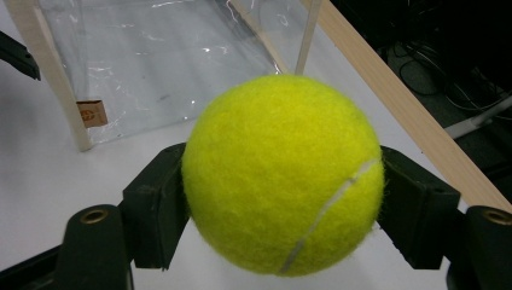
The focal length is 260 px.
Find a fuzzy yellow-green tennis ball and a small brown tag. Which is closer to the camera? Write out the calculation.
Fuzzy yellow-green tennis ball: at (283, 172), depth ≈ 6.6 cm
Small brown tag: at (91, 108), depth ≈ 20.6 cm
Compare the depths: 6.6 < 20.6
Closer: fuzzy yellow-green tennis ball
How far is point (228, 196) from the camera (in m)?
0.069
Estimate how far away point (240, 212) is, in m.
0.068
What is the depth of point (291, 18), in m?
0.312
